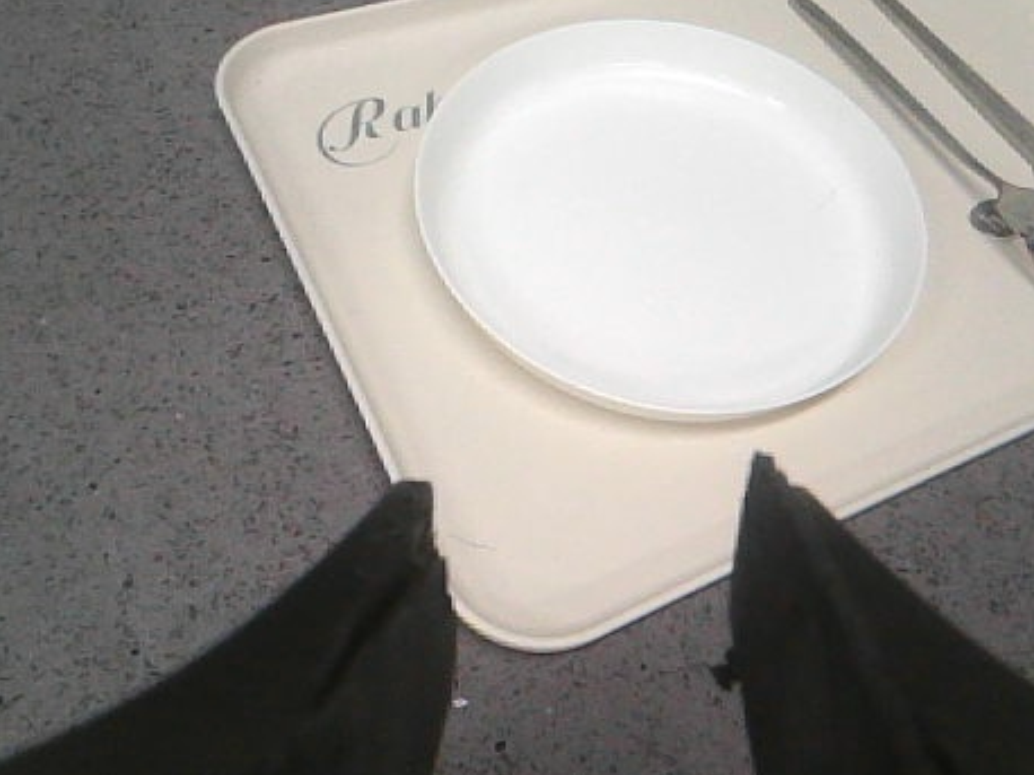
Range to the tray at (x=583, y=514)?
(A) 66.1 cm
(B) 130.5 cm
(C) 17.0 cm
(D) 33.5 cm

D

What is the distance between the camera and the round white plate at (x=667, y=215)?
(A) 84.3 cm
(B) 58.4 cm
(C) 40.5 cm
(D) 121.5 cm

C

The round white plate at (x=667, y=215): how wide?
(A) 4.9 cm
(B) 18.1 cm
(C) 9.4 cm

B

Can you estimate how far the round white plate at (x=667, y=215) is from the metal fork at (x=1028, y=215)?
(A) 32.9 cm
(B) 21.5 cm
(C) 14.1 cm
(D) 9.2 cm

C

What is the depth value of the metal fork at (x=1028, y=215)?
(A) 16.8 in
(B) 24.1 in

A

